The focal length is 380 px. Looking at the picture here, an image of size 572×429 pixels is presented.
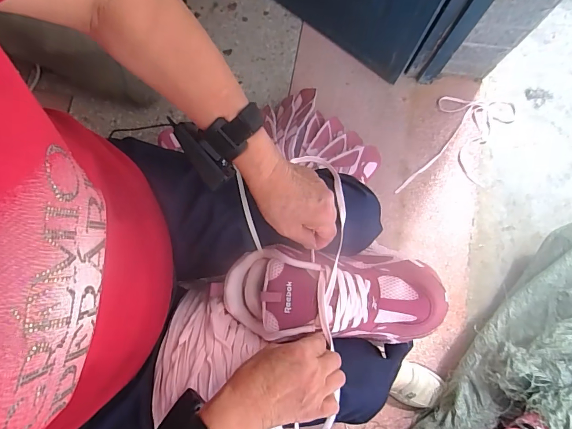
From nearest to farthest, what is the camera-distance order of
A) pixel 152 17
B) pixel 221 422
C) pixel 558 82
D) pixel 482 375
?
pixel 152 17 < pixel 221 422 < pixel 482 375 < pixel 558 82

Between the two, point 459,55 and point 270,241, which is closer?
point 270,241

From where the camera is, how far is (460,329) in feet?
3.01

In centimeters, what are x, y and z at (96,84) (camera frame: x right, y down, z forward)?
(-43.2, -29.8, 87.2)

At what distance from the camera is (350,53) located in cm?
100.4

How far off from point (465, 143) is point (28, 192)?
1027mm

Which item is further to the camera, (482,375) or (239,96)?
(482,375)

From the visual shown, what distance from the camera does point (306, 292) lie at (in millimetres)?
421

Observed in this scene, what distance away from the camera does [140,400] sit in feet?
1.32

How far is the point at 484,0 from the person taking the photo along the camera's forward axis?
0.75m

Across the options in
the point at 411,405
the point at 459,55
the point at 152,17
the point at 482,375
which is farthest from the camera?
the point at 459,55

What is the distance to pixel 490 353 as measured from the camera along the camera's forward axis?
0.77 meters

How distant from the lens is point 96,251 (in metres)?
0.24

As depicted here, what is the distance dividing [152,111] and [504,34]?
855 mm

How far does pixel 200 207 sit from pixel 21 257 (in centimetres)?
25.4

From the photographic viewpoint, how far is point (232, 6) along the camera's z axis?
40.32 inches

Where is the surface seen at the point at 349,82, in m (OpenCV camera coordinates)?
(0.165, -0.344, 1.000)

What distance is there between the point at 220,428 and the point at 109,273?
15.5 cm

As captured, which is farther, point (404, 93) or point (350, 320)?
point (404, 93)

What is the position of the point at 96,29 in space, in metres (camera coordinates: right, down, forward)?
(-0.146, -0.142, 0.293)

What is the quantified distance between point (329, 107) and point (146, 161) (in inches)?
25.02

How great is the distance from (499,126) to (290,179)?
0.94m

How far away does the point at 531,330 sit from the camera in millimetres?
811
